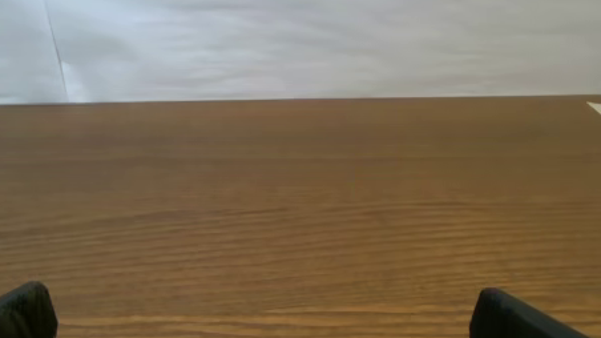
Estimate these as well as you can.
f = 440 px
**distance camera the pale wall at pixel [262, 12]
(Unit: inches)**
22.3in from the camera.

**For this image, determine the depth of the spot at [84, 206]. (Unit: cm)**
Estimated at 40.1cm.

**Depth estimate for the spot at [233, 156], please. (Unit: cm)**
Around 49.4cm.

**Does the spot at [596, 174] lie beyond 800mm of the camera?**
no

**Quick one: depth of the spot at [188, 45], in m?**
About 0.576m.

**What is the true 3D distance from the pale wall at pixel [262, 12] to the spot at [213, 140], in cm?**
Somewhere around 18.3cm.

